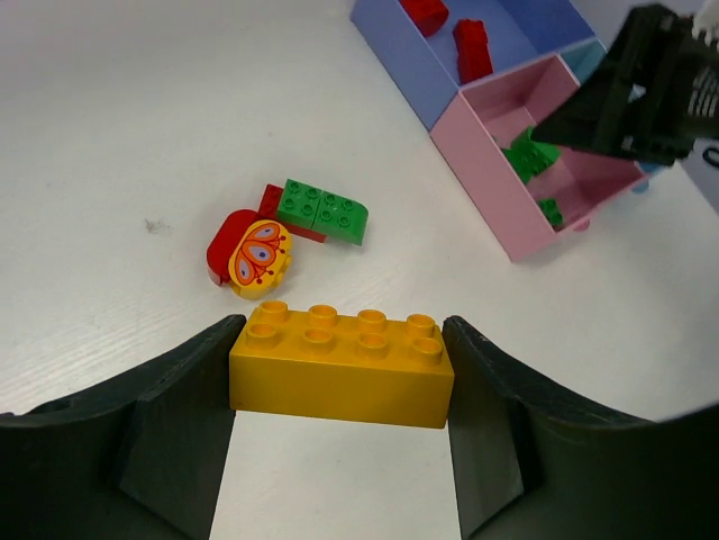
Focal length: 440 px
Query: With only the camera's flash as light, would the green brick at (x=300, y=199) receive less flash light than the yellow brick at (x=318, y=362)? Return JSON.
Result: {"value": "yes"}
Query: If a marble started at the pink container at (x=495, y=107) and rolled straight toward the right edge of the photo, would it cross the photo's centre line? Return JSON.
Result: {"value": "no"}
